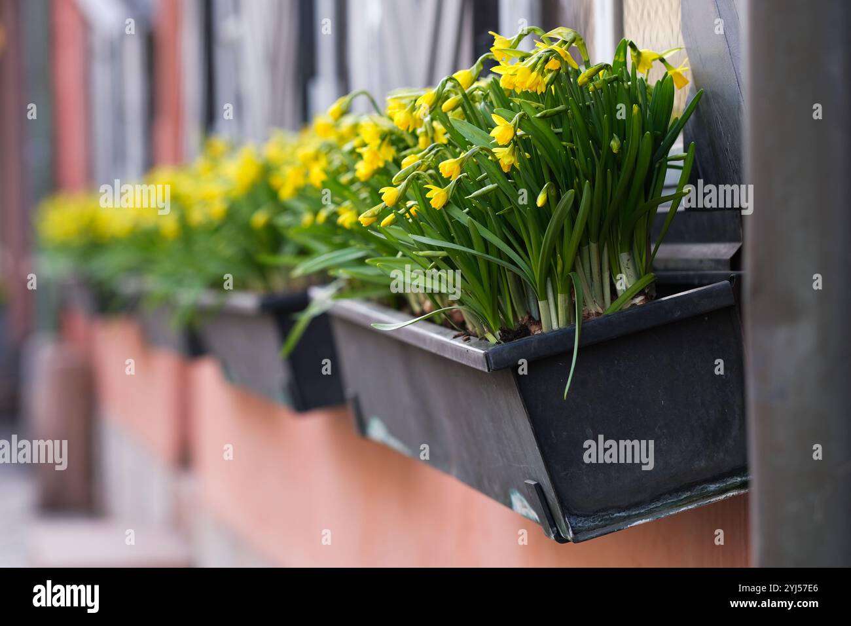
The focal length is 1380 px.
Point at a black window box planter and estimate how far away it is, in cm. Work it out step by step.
Pixel: (552, 428)
Edge pixels: (347, 391), (742, 422)
Size in pixels = sqrt((742 - 347)**2 + (422 - 391)**2) = 396 px
Actual size ~ 29.8 cm
Distance from the camera = focal length * actual size / size in pixels = 1380 * 29.8 / 396 = 103.8 cm
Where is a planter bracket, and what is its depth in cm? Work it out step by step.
Pixel: (544, 511)
Edge pixels: (529, 480), (559, 543)
Size in pixels = sqrt((559 - 529)**2 + (543 - 480)**2) = 70 px
Actual size ~ 5.2 cm
Distance from the camera = focal length * actual size / size in pixels = 1380 * 5.2 / 70 = 102.5 cm
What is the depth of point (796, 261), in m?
0.812
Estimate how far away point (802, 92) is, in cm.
81.2
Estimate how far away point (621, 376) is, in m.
1.023
